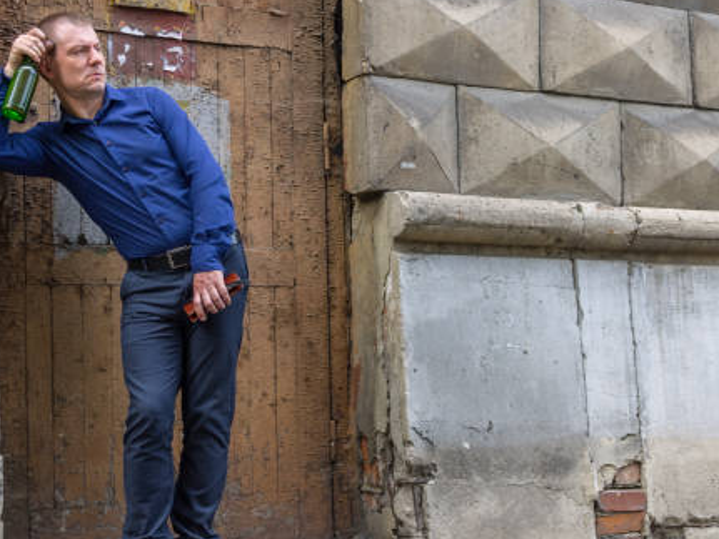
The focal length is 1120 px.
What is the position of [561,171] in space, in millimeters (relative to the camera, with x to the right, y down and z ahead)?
(815, -397, 4560)

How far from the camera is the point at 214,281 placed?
3436mm

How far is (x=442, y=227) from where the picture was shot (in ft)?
13.7

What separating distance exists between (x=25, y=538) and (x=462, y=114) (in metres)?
2.25

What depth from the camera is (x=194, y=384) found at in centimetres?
358

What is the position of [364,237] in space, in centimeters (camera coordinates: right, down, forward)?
(2, -12, 435)

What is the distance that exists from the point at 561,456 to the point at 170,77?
208 cm

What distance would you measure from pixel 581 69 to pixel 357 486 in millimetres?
1923

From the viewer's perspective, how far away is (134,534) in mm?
3437

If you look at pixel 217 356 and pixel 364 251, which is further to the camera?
pixel 364 251

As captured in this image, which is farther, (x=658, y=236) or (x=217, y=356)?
(x=658, y=236)

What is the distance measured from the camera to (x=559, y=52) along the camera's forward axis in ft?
15.1

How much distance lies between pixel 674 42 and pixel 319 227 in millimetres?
1758

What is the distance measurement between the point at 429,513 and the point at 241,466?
74 centimetres

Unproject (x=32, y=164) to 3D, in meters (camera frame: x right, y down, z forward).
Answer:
(-1.06, -0.34, 3.59)

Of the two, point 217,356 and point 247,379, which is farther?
point 247,379

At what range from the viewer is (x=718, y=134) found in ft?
16.0

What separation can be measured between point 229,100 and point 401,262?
0.93 m

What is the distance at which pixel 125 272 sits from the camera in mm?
3808

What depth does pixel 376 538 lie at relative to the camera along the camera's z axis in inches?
167

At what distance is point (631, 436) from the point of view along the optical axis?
4.49 meters
